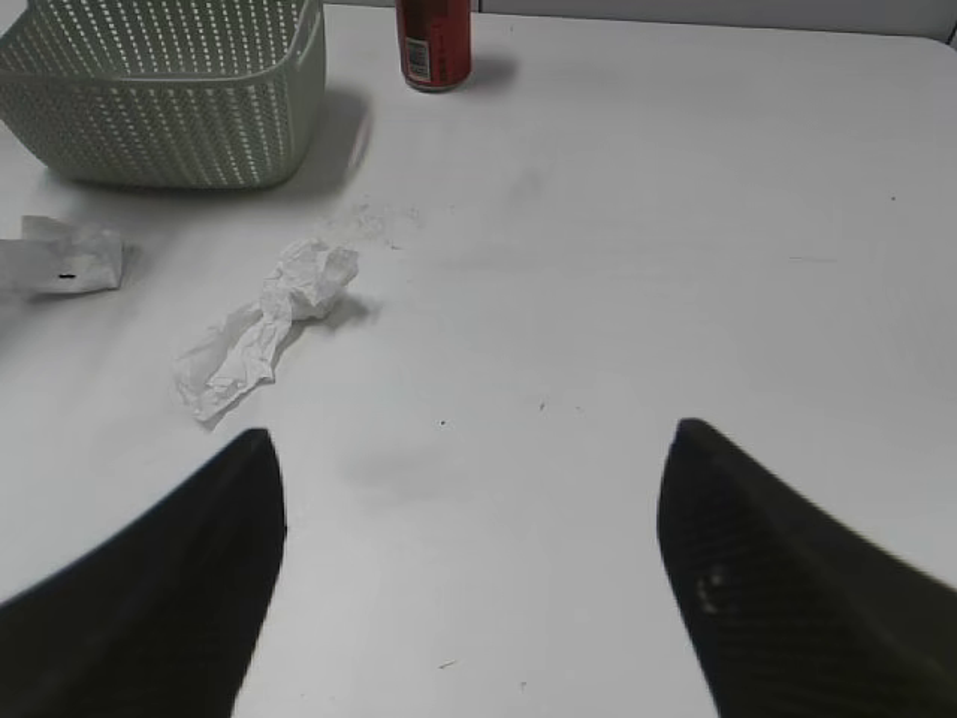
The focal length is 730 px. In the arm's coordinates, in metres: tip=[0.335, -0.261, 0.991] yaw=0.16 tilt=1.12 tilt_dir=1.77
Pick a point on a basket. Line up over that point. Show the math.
Basket: at (166, 106)
Spot straight below the gripper: below the picture
Gap right in the picture ≈ -0.178 m
Gap up in the picture ≈ 0.311 m
Picture right, in the arm's axes = (cos(yaw), sin(yaw)) = (cos(0.16), sin(0.16)) = (0.987, 0.159)
Picture up, in the arm's axes = (-sin(yaw), cos(yaw)) = (-0.159, 0.987)
Move = gap right × picture right + gap up × picture up = -0.178 × (0.987, 0.159) + 0.311 × (-0.159, 0.987) = (-0.225, 0.279) m
New position = tip + move = (0.335, -0.261) + (-0.225, 0.279) = (0.110, 0.018) m
Distance to move = √((-0.225)² + 0.279²) = 0.358 m
Lined up to begin with (within 0.02 m)? 0.358 ≥ 0.02, so no
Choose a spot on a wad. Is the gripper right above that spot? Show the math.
Wad: at (62, 253)
Spot straight below the gripper: below the picture
Gap right in the picture ≈ -0.254 m
Gap up in the picture ≈ 0.265 m
Picture right, in the arm's axes = (cos(yaw), sin(yaw)) = (cos(0.16), sin(0.16)) = (0.987, 0.159)
Picture up, in the arm's axes = (-sin(yaw), cos(yaw)) = (-0.159, 0.987)
Move = gap right × picture right + gap up × picture up = -0.254 × (0.987, 0.159) + 0.265 × (-0.159, 0.987) = (-0.293, 0.221) m
New position = tip + move = (0.335, -0.261) + (-0.293, 0.221) = (0.042, -0.040) m
Distance to move = √((-0.293)² + 0.221²) = 0.367 m
Lined up (within 0.02 m)? 0.367 ≥ 0.02, so no
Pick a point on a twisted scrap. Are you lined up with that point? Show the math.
Twisted scrap: at (262, 328)
Spot straight below the gripper: below the picture
Gap right in the picture ≈ -0.128 m
Gap up in the picture ≈ 0.210 m
Picture right, in the arm's axes = (cos(yaw), sin(yaw)) = (cos(0.16), sin(0.16)) = (0.987, 0.159)
Picture up, in the arm's axes = (-sin(yaw), cos(yaw)) = (-0.159, 0.987)
Move = gap right × picture right + gap up × picture up = -0.128 × (0.987, 0.159) + 0.210 × (-0.159, 0.987) = (-0.160, 0.187) m
New position = tip + move = (0.335, -0.261) + (-0.160, 0.187) = (0.175, -0.074) m
Distance to move = √((-0.160)² + 0.187²) = 0.246 m
Lined up (within 0.02 m)? 0.246 ≥ 0.02, so no
